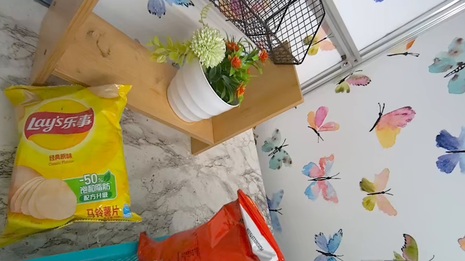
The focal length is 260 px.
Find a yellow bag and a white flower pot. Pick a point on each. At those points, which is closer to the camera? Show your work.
Yellow bag: pixel (68, 184), depth: about 32.5 cm
White flower pot: pixel (196, 103), depth: about 50.1 cm
Compare the depths: 32.5 < 50.1
Closer to the camera: yellow bag
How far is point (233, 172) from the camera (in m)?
0.788
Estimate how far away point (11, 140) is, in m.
0.366
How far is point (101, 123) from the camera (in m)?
0.355
